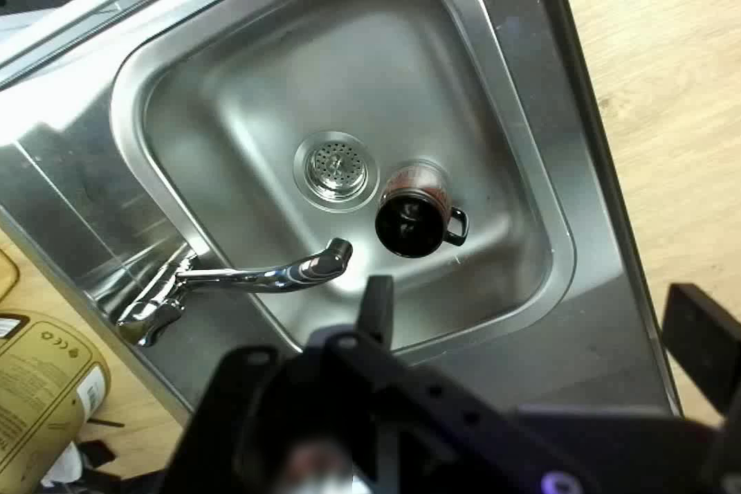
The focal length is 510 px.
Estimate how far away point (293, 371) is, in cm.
11.2
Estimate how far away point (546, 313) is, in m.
0.605
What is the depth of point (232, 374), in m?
0.102
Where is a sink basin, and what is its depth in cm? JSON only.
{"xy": [368, 80], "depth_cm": 62.1}
